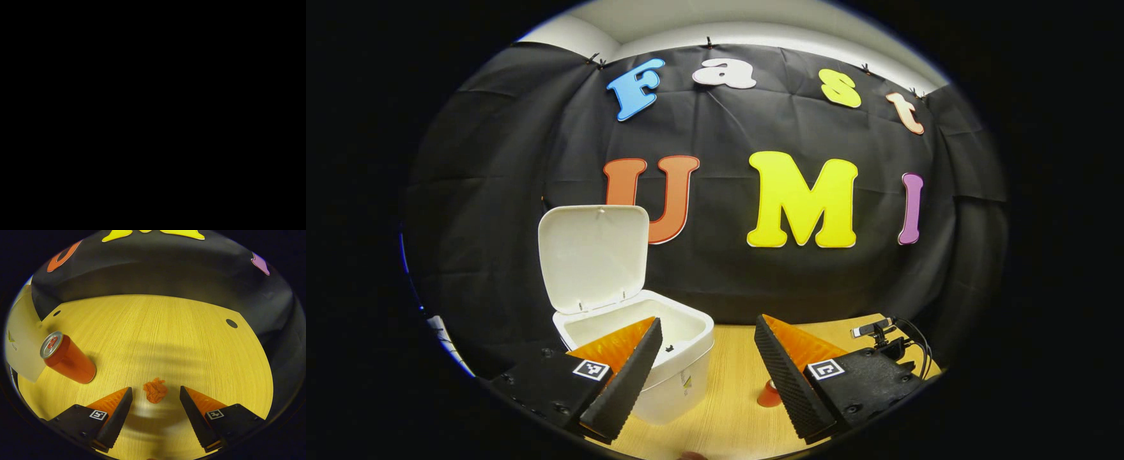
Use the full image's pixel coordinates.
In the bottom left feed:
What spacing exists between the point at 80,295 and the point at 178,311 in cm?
48.2

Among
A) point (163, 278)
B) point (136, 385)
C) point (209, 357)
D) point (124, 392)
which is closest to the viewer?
point (124, 392)

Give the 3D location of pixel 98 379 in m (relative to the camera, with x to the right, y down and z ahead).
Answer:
(-0.108, 0.076, 0.170)

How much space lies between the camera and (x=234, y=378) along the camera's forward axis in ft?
0.56

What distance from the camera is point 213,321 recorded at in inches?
11.68

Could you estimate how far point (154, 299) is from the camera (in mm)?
368

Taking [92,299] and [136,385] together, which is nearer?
[136,385]

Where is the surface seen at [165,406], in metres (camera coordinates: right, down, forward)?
(0.021, 0.118, 0.144)

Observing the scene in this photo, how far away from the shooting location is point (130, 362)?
19.7 cm

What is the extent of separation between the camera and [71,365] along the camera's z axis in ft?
0.37

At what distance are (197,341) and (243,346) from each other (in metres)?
0.17

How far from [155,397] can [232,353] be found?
0.23 metres

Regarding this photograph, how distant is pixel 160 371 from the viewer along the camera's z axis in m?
0.19

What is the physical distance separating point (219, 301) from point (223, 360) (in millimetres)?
328

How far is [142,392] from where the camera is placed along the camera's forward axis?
0.528 ft

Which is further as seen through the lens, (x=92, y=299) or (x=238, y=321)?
(x=92, y=299)

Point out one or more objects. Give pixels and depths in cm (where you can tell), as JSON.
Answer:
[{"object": "wooden bench", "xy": [155, 335], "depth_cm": 24.5}, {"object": "crumpled paper", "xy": [155, 393], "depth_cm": 15.5}, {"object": "pop can", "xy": [68, 359]}]

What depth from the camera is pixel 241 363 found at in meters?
0.19
